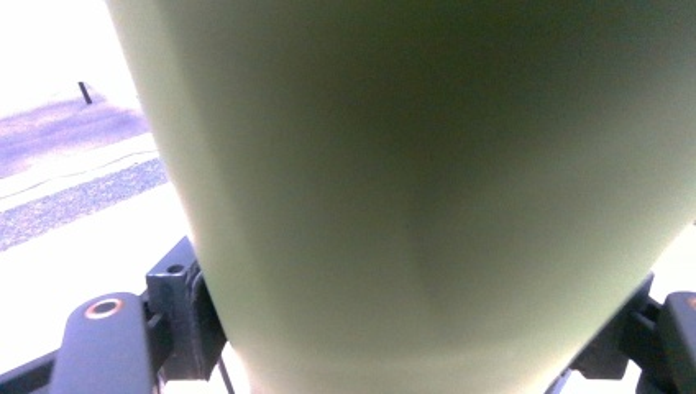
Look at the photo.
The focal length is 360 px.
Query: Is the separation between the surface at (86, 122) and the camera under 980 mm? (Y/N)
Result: N
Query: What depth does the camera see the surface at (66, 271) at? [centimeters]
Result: 25.5 cm
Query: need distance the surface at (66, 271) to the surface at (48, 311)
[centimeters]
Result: 3.2 cm
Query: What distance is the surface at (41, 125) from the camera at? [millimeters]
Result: 1586 mm
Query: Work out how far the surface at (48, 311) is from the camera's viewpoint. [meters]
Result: 0.231 m
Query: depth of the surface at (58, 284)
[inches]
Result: 9.7 in
